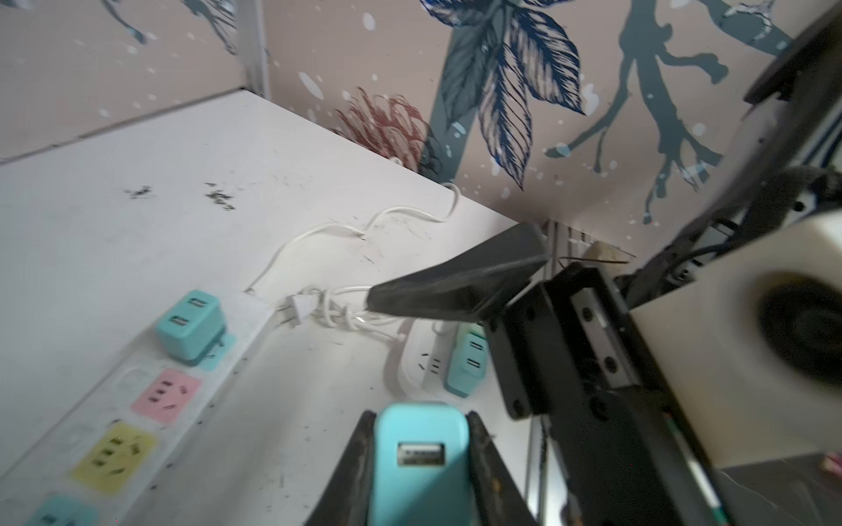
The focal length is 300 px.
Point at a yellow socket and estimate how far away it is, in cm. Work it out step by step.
Location: (114, 457)
Edges: (96, 443), (132, 473)
Apparent size = √((132 − 96)² + (473 − 443)²) = 47 px
True size ≈ 3.3 cm
Distance = focal length × true size ÷ apparent size = 300 × 3.3 ÷ 47 = 21.1 cm
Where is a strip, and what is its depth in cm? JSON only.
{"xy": [136, 387], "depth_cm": 23.4}
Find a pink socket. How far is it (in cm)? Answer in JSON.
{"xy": [165, 395], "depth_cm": 23.6}
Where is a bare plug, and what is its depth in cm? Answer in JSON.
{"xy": [296, 309], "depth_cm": 31.8}
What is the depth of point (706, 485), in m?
0.09
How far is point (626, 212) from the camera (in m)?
0.56
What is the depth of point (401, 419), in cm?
7.8
